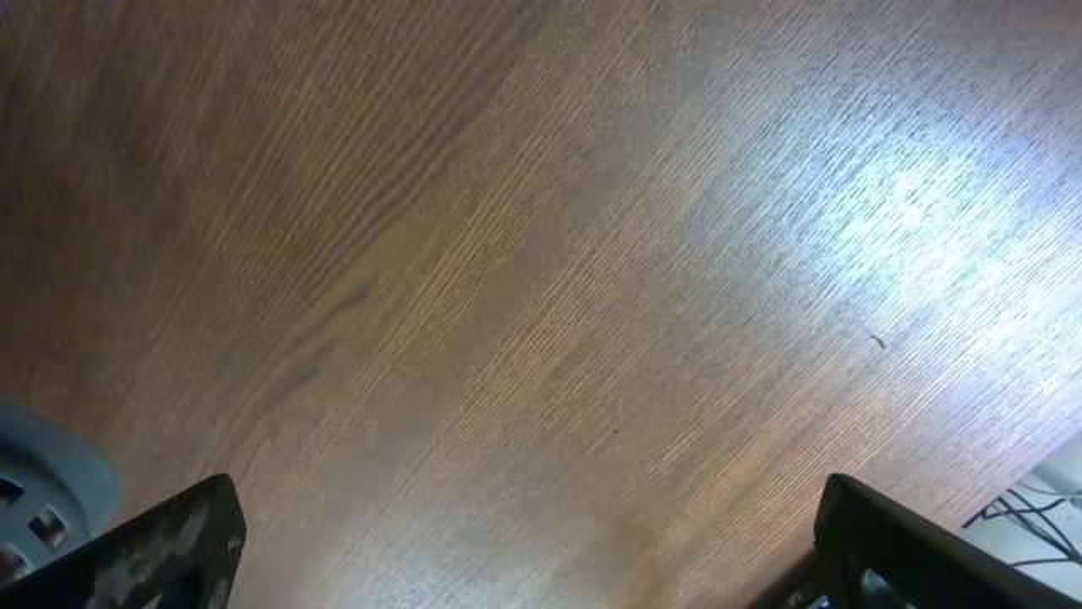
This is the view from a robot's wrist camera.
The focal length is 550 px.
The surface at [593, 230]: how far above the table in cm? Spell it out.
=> zero centimetres
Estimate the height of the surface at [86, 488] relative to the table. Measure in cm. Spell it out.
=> two centimetres
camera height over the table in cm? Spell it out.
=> twenty-five centimetres
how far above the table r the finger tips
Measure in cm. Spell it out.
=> seventeen centimetres
